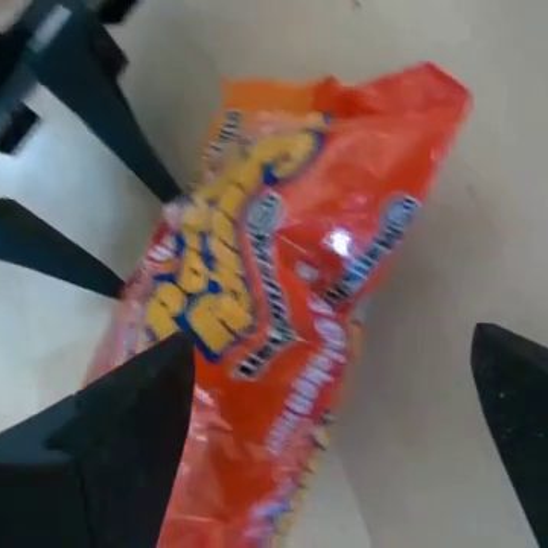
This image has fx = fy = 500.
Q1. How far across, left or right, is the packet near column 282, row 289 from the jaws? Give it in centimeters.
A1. 1.0 centimeters to the left

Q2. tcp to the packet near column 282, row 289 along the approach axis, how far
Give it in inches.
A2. approximately 0.8 inches

